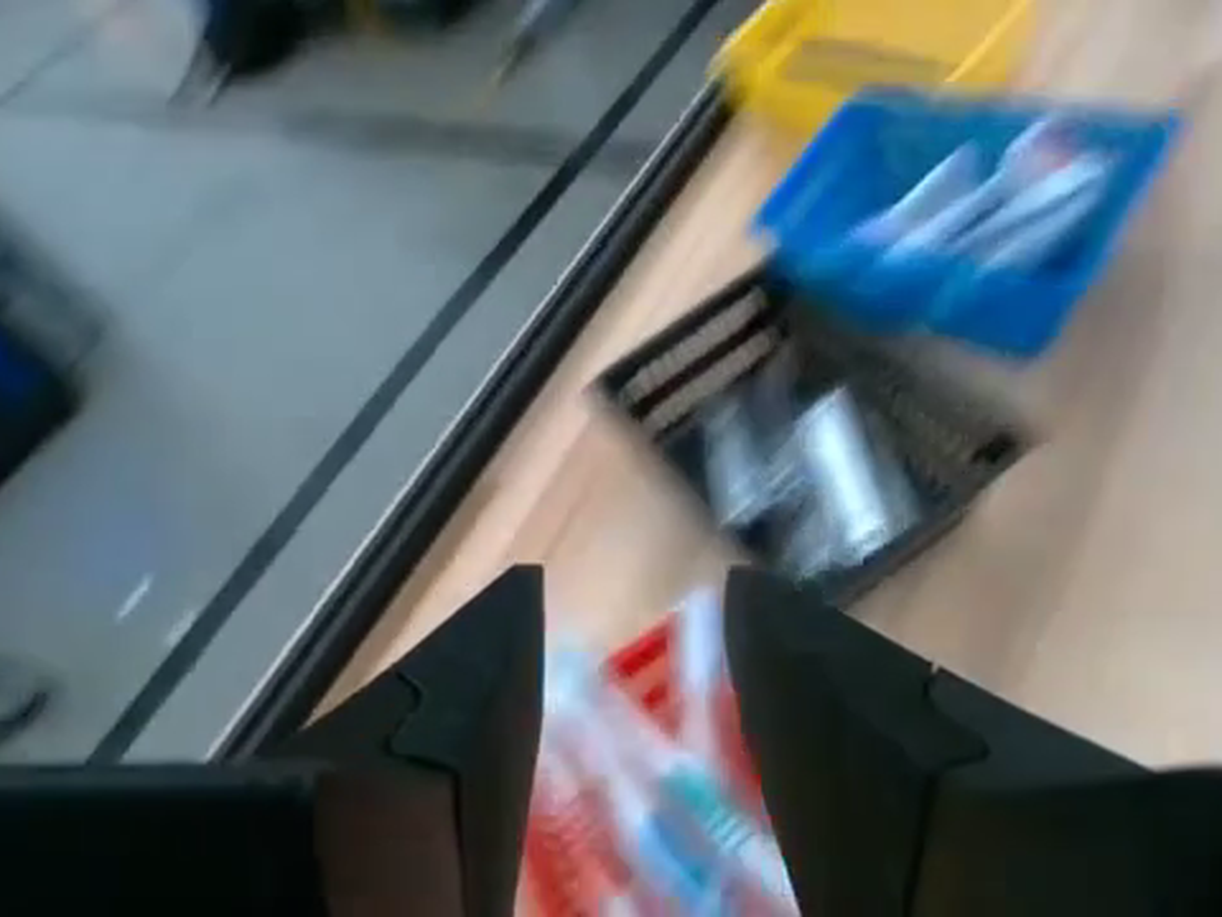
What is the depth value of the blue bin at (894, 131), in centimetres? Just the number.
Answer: 44.0
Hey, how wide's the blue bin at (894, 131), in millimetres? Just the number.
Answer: 154
